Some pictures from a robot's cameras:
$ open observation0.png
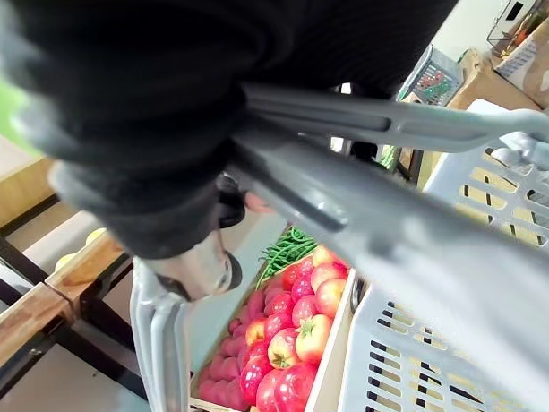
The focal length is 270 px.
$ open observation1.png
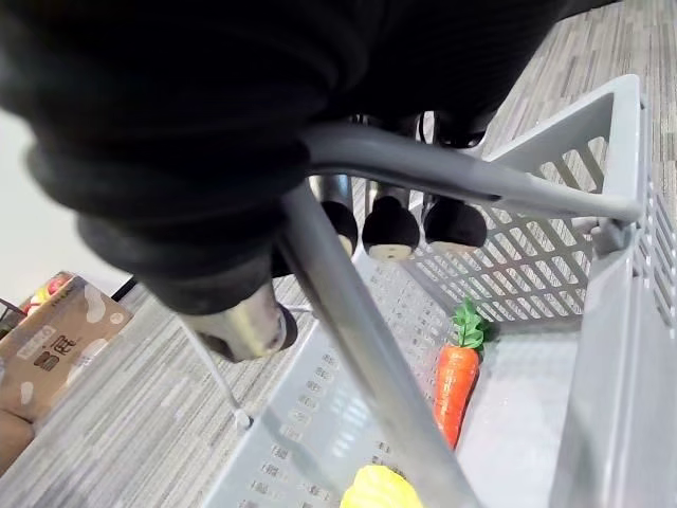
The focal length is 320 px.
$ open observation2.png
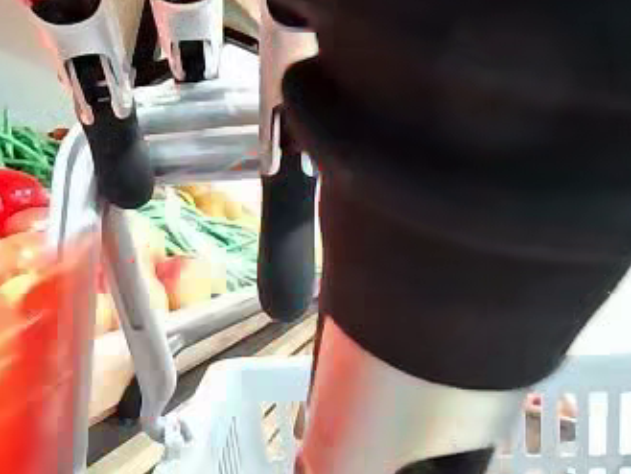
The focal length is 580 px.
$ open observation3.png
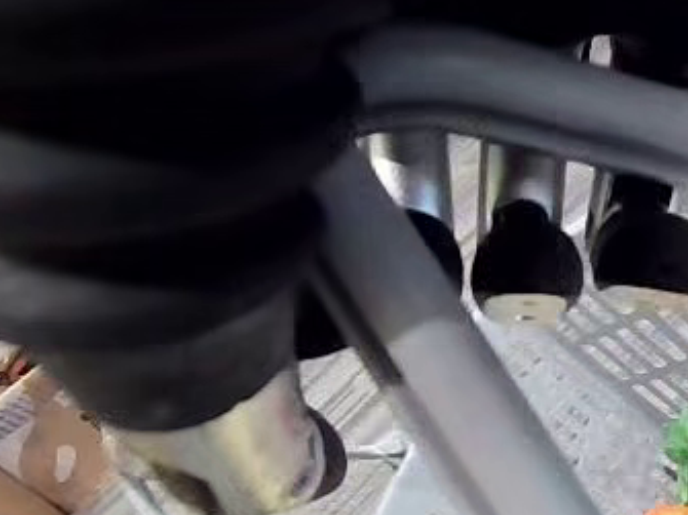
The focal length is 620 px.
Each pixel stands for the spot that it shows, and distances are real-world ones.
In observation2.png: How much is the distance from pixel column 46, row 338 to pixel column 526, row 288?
11.9 cm
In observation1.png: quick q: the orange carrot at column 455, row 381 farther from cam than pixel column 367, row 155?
yes
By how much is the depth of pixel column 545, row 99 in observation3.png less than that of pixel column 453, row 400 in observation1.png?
25.8 cm
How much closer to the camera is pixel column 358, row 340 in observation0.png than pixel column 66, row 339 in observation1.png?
111.2 cm
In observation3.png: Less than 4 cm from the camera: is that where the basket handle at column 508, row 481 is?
no
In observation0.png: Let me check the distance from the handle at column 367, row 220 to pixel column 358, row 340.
25.3 cm
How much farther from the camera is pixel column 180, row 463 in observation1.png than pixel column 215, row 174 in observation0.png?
79.9 cm
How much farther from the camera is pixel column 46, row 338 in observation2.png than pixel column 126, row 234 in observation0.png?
8.2 cm
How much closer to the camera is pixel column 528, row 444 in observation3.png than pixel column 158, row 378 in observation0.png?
3.0 cm
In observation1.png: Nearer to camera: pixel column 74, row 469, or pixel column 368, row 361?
pixel column 368, row 361
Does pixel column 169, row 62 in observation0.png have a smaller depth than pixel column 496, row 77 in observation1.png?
yes
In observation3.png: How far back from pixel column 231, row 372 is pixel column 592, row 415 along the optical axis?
29.0 cm
